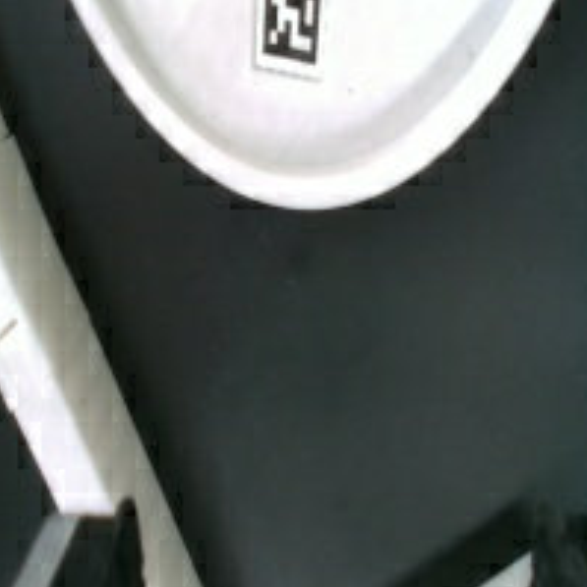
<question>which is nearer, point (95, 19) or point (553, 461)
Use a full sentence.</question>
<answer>Point (95, 19) and point (553, 461) differ in depth, and the closer of them is point (95, 19).</answer>
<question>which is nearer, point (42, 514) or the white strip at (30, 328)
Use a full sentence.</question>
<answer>Point (42, 514) and the white strip at (30, 328) differ in depth, and the closer of them is the white strip at (30, 328).</answer>
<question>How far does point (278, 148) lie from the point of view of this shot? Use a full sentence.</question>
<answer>Point (278, 148) appears at a camera distance of 181 mm.</answer>
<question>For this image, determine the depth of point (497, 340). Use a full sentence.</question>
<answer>The depth at point (497, 340) is 191 mm.</answer>
